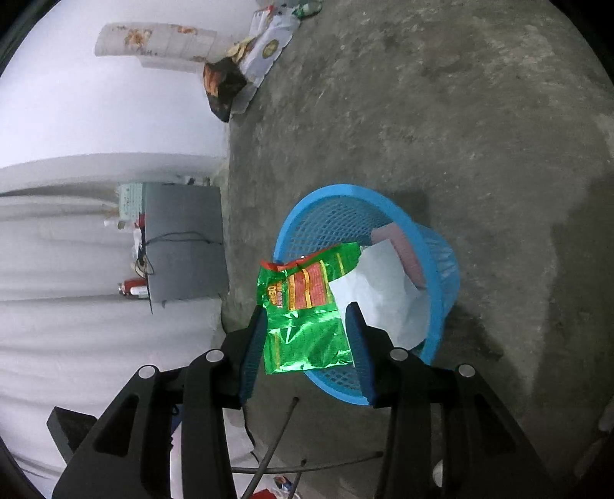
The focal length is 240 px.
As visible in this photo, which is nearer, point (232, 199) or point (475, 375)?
point (475, 375)

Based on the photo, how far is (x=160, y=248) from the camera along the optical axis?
900mm

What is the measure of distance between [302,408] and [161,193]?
107.3 cm

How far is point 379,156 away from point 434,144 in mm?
118

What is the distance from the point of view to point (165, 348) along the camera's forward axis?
3.192ft

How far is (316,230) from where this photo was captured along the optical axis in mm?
317

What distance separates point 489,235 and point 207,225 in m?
1.08

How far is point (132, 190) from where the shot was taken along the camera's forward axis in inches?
34.51

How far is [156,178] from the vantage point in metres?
0.97

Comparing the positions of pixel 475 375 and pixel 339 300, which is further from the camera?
pixel 339 300

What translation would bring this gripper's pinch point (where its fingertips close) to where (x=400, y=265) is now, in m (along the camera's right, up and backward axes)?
(0.106, 0.023, -0.123)

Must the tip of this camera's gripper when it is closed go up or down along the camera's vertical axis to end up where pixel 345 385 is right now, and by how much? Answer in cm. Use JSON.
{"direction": "down", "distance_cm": 12.1}

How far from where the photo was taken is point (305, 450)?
0.71 m

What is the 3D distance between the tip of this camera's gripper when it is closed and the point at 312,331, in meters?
0.18

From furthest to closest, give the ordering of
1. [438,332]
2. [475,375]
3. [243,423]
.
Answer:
[243,423]
[438,332]
[475,375]

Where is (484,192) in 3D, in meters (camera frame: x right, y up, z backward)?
(0.265, 0.089, -0.269)

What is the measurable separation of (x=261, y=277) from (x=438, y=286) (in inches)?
8.65

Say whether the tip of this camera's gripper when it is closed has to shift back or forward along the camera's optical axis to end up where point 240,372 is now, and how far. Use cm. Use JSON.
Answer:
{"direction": "back", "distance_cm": 5.3}

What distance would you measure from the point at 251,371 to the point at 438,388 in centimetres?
7.2

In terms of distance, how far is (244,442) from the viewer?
1115 mm

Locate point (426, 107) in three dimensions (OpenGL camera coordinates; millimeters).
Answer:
(213, 256, -318)

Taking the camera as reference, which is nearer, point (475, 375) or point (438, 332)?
point (475, 375)

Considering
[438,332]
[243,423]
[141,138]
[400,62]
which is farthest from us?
[243,423]

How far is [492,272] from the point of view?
0.882 ft

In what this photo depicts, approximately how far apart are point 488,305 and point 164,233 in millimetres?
1123

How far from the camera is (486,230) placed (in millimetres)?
273

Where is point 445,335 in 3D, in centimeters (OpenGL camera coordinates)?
(23.5, -13.9, -33.0)
